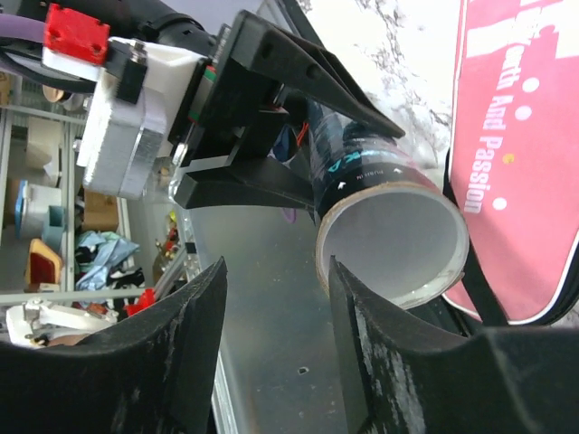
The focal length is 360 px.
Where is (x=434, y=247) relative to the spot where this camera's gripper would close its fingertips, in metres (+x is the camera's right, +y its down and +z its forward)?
(0.080, -0.005, 0.035)

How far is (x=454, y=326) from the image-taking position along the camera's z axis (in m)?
0.37

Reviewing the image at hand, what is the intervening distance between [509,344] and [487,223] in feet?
0.99

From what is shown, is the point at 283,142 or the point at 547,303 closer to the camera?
the point at 547,303

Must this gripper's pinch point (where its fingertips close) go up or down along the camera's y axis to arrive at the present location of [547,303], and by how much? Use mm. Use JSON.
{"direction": "down", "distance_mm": 43}

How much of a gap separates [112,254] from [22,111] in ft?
3.79

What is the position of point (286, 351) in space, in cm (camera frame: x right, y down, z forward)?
(-0.9, 21.2, 56.8)

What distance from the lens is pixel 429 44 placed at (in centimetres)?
40.5

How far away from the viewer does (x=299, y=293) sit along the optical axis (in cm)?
55.1

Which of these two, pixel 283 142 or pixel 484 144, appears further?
pixel 283 142

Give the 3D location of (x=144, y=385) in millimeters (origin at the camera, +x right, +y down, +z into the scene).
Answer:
(-26, 30, 63)

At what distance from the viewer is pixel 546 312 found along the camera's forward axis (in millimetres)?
261

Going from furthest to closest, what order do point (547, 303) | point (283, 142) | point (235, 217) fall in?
point (235, 217), point (283, 142), point (547, 303)

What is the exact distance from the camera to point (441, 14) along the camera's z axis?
1.298 ft

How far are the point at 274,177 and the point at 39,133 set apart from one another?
103.85 inches

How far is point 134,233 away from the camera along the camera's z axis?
221.7 centimetres

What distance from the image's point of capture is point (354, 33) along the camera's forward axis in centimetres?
50.1

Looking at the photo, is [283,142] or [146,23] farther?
[283,142]

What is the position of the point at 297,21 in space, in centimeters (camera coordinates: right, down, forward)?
(0.9, -34.1, 60.8)

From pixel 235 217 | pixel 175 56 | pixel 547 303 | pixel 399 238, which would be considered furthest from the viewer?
pixel 235 217

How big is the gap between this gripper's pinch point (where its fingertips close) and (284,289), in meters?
0.45

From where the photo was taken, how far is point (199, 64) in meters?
0.18

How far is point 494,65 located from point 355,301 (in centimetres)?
32.6

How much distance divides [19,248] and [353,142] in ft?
7.83

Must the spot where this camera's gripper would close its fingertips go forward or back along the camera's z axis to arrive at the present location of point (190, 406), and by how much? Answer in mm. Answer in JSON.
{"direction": "back", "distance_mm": 60}

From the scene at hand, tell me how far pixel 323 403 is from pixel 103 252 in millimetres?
1890

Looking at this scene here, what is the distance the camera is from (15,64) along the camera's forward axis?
0.18 metres
